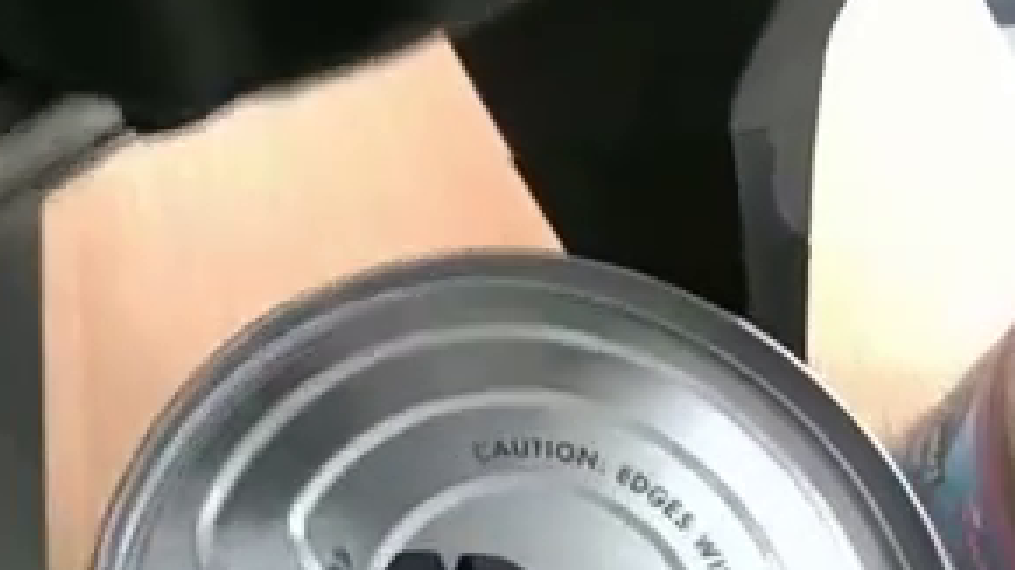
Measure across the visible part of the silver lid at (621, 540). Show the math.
True span ≈ 8.5 cm
Edges: (104, 547), (930, 537)
Span in the image = √((930 − 104)² + (547 − 537)²) = 826 px
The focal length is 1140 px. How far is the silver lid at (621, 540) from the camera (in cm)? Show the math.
Distance from the camera = focal length × true span ÷ span in the image = 1140 × 8.5 ÷ 826 = 11.7 cm
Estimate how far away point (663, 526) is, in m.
0.118
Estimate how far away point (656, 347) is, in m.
0.122
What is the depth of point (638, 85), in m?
0.103
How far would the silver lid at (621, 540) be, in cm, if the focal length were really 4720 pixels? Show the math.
Distance from the camera = focal length × true span ÷ span in the image = 4720 × 8.5 ÷ 826 = 48.6 cm
